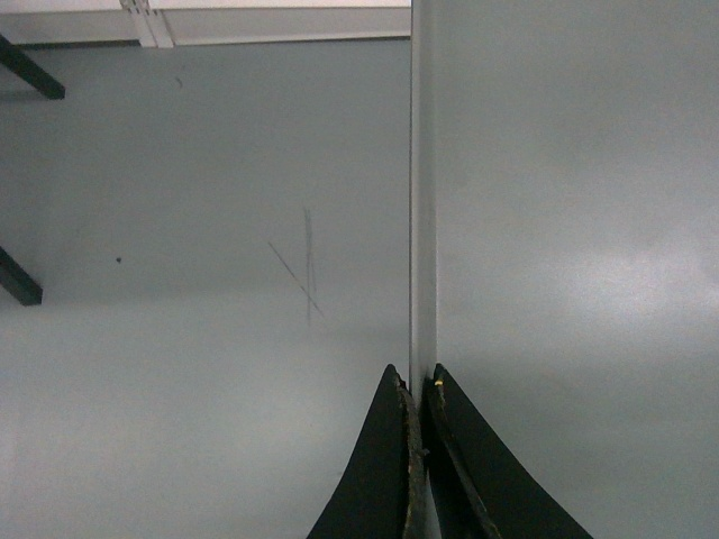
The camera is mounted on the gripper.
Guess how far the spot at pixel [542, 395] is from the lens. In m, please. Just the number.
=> 0.108
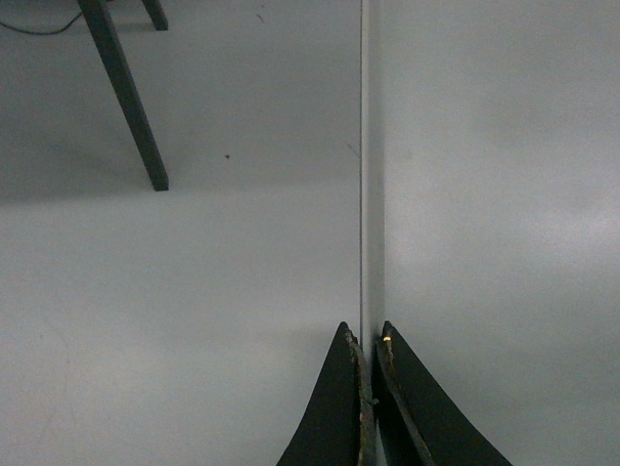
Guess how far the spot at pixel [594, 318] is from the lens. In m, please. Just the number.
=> 0.106
